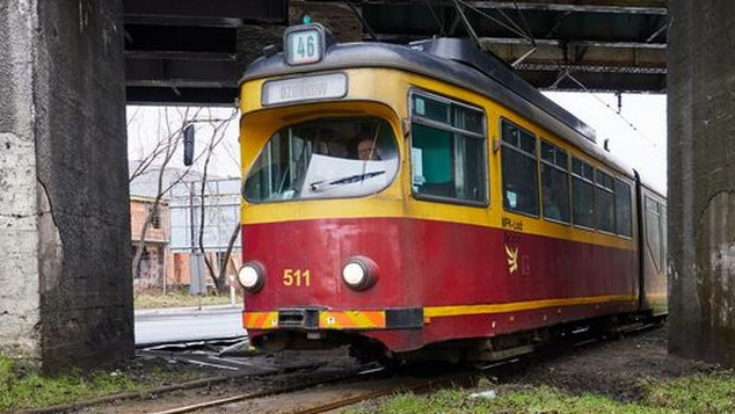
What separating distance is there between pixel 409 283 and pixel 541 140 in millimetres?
3604

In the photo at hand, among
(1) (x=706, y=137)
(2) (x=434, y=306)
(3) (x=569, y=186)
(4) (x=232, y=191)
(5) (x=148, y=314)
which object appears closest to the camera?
(2) (x=434, y=306)

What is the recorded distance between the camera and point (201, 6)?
12730mm

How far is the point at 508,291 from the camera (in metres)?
8.92

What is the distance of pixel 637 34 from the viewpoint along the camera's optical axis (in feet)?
47.5

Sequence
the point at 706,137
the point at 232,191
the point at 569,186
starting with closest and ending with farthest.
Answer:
the point at 706,137 < the point at 569,186 < the point at 232,191

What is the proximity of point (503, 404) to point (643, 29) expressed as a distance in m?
10.1

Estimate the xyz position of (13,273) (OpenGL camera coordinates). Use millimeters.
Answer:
(-3613, -704, -8571)

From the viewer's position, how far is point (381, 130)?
7897 mm

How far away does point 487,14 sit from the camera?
42.7 ft

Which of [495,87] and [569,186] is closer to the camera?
[495,87]

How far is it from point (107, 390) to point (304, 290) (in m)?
2.41

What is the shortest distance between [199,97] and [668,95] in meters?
12.0

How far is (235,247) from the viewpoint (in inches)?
2071

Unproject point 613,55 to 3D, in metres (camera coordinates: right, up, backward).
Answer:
(5.01, 3.08, -15.78)

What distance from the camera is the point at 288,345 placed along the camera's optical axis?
832 centimetres

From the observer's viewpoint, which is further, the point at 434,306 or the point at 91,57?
the point at 91,57

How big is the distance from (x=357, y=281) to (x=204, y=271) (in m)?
41.1

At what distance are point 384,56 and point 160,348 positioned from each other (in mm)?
7855

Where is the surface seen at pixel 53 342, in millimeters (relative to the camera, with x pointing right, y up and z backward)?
(-3318, -1468, -8775)

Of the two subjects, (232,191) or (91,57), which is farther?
(232,191)

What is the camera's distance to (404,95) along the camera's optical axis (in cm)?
776

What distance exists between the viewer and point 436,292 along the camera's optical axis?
25.5 ft
